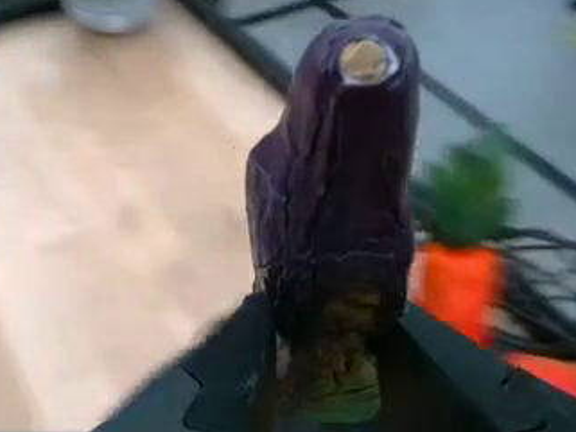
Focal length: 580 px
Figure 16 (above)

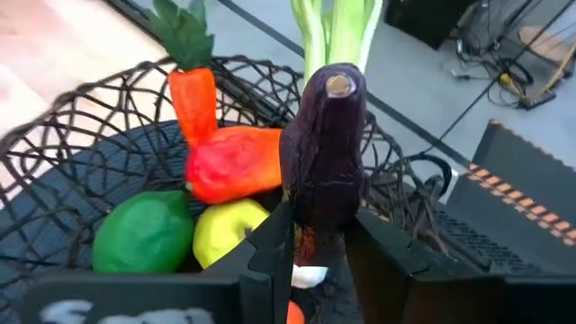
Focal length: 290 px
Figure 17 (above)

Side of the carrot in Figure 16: right.
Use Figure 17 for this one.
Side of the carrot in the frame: left.
